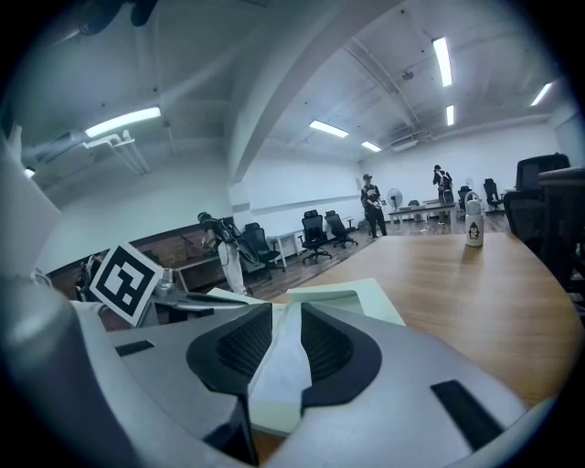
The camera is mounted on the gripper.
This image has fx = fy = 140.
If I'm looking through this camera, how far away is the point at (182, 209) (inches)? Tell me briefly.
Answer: The camera is separated from the point at (182, 209) by 92.2 in.
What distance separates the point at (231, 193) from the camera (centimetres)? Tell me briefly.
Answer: In this image, the depth of the point at (231, 193) is roughly 267.2 cm.
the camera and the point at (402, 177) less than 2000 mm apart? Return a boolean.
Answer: false
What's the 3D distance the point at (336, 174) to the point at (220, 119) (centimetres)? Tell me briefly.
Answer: The 3D distance between the point at (336, 174) and the point at (220, 119) comes to 391.5 cm.
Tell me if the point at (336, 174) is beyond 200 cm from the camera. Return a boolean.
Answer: true
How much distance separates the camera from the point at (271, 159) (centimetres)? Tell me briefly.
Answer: In camera coordinates, the point at (271, 159) has a depth of 330.8 cm.
